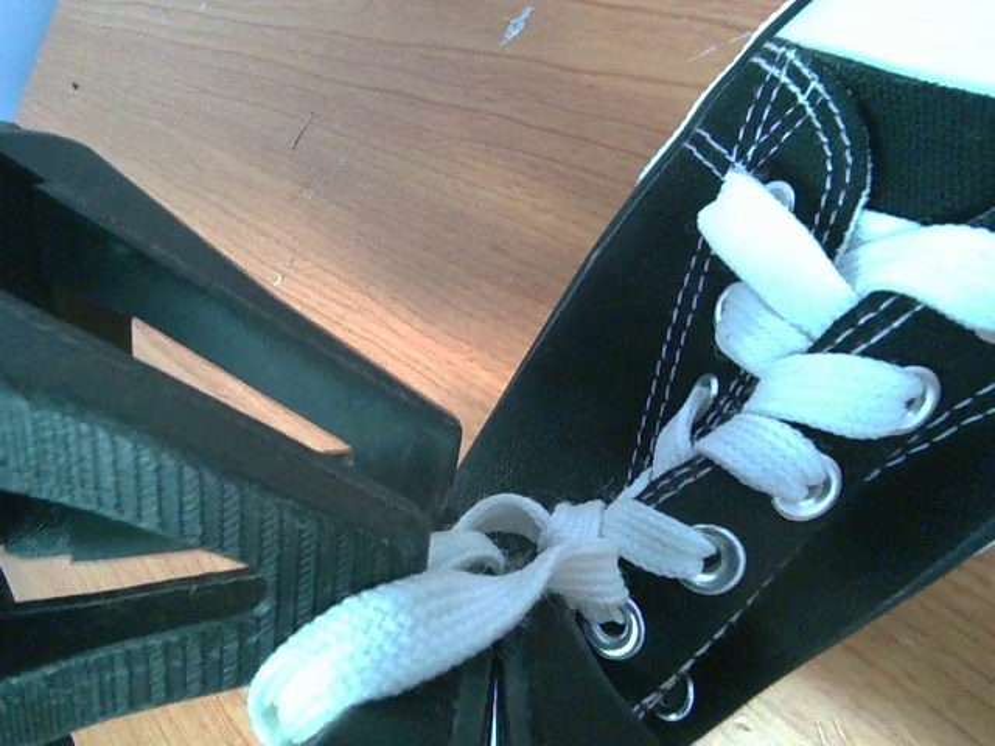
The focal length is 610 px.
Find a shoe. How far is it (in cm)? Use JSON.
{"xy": [762, 361], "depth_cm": 8.4}
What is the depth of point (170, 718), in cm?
22.1
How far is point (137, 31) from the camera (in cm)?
33.7
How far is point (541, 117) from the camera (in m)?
0.172
